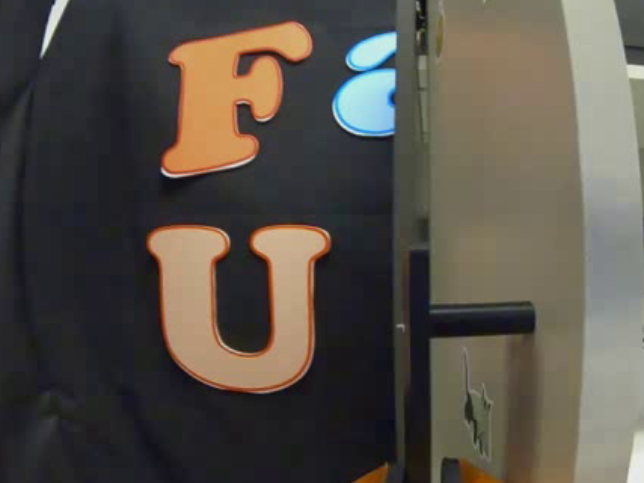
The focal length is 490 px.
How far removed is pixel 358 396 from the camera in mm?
763

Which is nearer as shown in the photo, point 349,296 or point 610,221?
point 610,221

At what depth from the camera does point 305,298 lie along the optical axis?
2.548 feet

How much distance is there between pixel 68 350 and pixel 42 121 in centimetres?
51.2

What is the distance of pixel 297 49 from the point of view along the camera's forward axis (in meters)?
0.839

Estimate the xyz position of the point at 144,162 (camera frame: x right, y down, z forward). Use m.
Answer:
(-0.336, -0.164, 0.848)

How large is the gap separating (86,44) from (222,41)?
1.136 ft

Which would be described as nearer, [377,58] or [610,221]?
[610,221]

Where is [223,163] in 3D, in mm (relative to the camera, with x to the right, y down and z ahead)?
(-174, -151, 819)

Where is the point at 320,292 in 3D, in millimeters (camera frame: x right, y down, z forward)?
(-4, 92, 775)

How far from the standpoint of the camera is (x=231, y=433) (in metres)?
0.819

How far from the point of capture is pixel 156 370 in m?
0.840

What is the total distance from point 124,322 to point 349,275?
439mm

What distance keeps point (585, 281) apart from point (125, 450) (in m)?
0.998

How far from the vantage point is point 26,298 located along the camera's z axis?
0.780m

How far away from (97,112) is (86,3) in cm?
38.3

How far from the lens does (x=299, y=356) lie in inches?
30.76

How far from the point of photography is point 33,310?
2.578 ft

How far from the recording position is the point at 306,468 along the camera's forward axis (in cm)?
79.2

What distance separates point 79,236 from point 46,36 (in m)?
0.543
